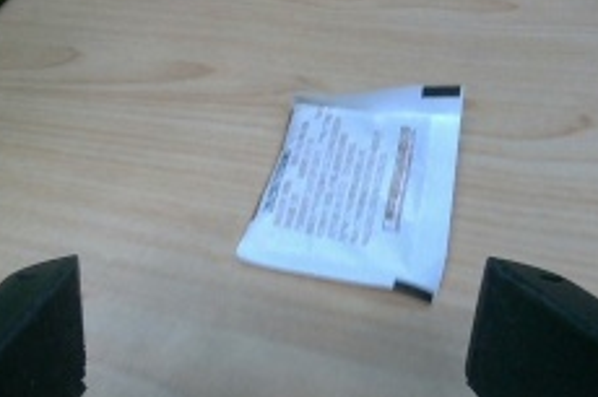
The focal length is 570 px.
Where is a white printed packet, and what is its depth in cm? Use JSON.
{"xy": [349, 224], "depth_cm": 14.3}
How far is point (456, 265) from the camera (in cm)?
13.8
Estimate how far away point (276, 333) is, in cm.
13.1
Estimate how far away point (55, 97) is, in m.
0.189
